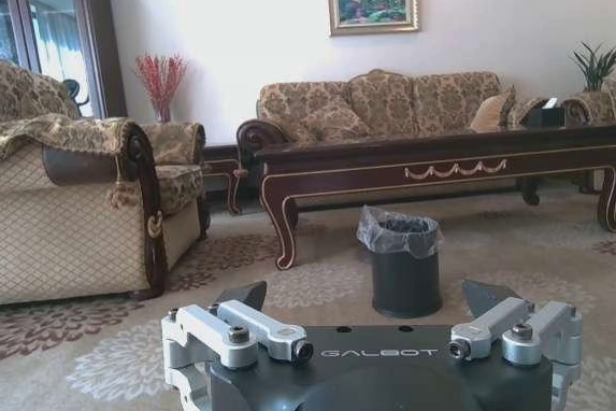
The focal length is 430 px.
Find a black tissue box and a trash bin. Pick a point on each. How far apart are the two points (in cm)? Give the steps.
Black tissue box: at (541, 116), depth ≈ 201.7 cm
Trash bin: at (400, 240), depth ≈ 126.0 cm
Gap in the image plane ≈ 92.3 cm
Depth gap = 201.7 − 126.0 = 75.7 cm
Distance = √(gap in the image plane² + depth gap²) = √(92.3² + 75.7²) = 119.4 cm
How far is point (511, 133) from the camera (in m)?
1.767
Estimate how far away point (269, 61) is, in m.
3.691
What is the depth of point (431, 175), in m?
1.838
